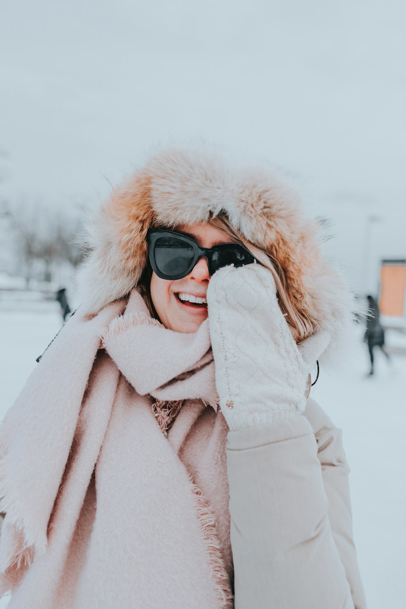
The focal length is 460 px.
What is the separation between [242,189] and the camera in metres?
1.14

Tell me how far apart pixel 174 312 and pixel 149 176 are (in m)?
0.38

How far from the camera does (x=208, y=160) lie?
1.19 metres

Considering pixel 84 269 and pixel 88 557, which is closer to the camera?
pixel 88 557

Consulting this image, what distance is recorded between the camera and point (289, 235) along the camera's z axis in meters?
1.14

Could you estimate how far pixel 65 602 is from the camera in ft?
3.23

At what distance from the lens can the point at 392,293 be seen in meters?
18.2

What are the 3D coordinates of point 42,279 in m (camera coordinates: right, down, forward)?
(-17.00, -2.67, 47.92)

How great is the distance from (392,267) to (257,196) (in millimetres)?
18313

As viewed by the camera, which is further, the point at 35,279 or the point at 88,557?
the point at 35,279

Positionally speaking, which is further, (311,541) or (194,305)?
(194,305)

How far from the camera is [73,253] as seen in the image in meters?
40.1

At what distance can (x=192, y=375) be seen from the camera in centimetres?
103

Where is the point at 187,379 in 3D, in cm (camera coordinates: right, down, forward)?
(-3, 17, 102)

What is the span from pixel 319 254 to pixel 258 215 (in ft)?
0.66

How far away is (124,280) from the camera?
4.22ft

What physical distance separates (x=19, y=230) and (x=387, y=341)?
3814 centimetres

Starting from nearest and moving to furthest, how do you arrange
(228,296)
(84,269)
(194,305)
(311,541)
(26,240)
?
1. (311,541)
2. (228,296)
3. (194,305)
4. (84,269)
5. (26,240)

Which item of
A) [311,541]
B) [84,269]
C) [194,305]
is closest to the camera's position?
[311,541]

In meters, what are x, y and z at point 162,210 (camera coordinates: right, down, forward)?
(-0.11, -0.25, 1.20)

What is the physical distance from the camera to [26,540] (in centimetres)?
93

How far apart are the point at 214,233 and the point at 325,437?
0.55 meters

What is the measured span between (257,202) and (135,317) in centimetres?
42
